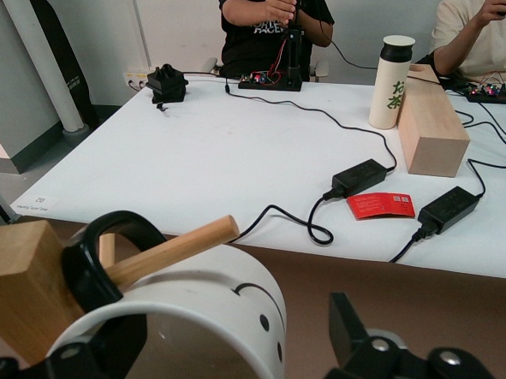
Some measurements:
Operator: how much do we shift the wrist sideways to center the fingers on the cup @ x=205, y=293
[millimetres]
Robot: 11 millimetres to the left
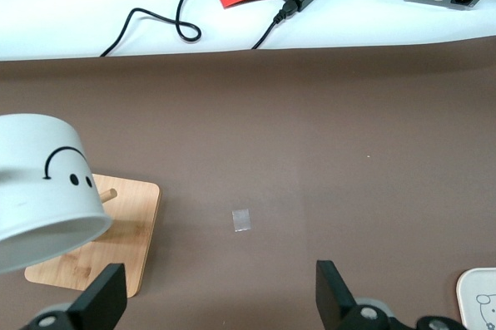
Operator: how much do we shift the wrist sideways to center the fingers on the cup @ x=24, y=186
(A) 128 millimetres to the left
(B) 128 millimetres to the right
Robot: A
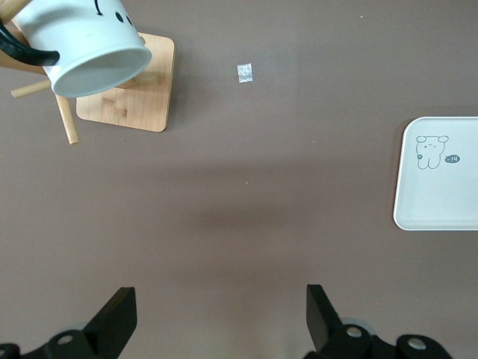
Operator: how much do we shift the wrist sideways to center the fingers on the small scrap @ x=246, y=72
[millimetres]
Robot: 18 millimetres to the right
